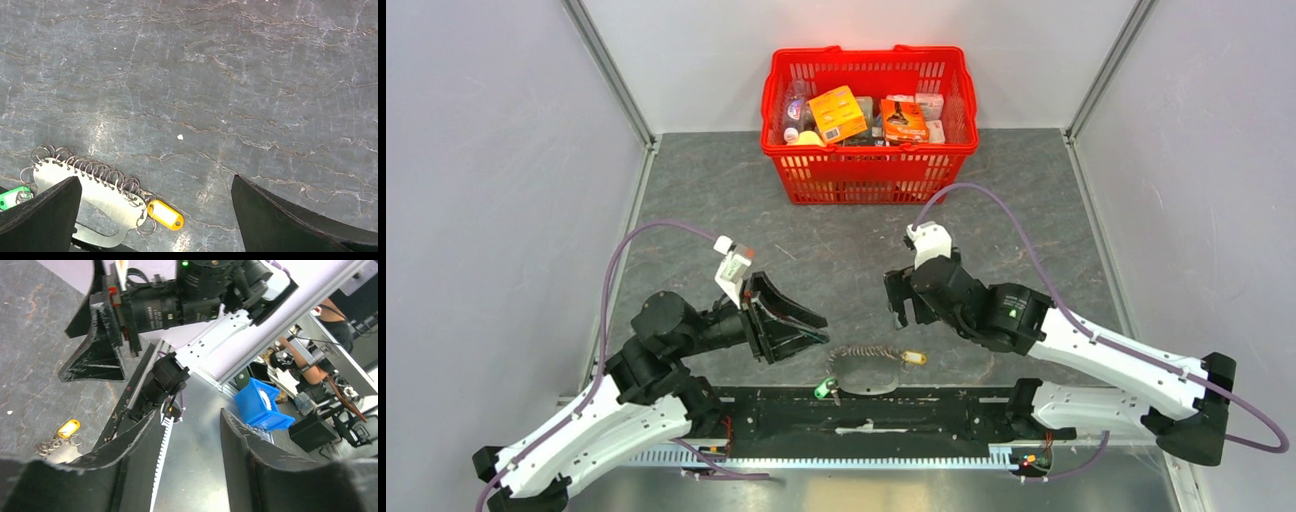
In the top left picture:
**Question:** How far forward along the approach axis does the green key at [13, 197] sit relative to the gripper's fingertips?
[A] 0.193 m [B] 0.405 m [C] 0.092 m
**Answer:** [C] 0.092 m

**Question:** Please estimate how far the yellow key at [165, 215] lies ahead of the gripper tips along its pointing axis.
[A] 0.032 m [B] 0.067 m [C] 0.015 m
**Answer:** [B] 0.067 m

**Question:** Which way to the yellow key at [165, 215] from the tool tip, left or right?
[A] left [B] right
**Answer:** [B] right

**Question:** gripper to the green key at [13, 197]: go left or go right?
[A] left [B] right
**Answer:** [A] left

